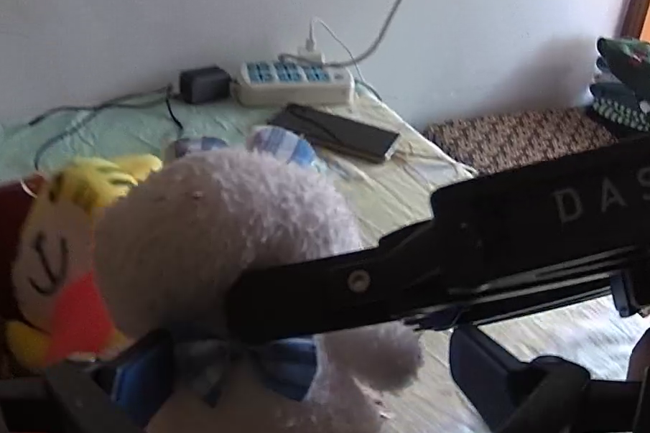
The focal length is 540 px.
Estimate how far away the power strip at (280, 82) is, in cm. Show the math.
Actual size ≈ 16.4 cm
Edges: (238, 82), (353, 82)
Apparent size = 353 - 238 = 115 px
Depth = focal length · actual size / apparent size = 540 · 16.4 / 115 = 77.0 cm
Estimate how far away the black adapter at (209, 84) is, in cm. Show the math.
Actual size ≈ 7.4 cm
Edges: (179, 89), (230, 81)
Apparent size = √((230 - 179)² + (89 - 81)²) = 52 px
Depth = focal length · actual size / apparent size = 540 · 7.4 / 52 = 76.8 cm
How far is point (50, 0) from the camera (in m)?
0.60
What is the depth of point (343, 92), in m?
0.75
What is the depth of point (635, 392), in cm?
8.7
